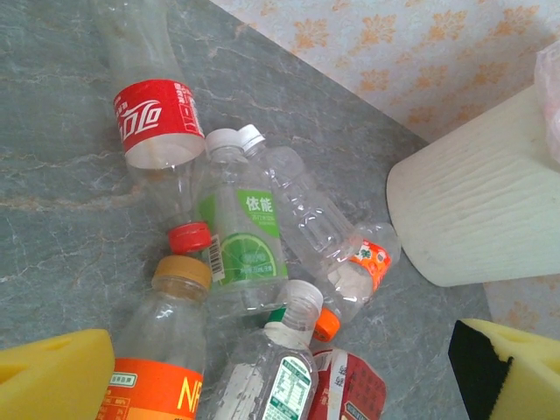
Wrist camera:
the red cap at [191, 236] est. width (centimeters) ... 2.0
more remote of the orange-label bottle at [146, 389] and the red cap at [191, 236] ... red cap
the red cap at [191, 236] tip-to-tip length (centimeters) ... 2.9
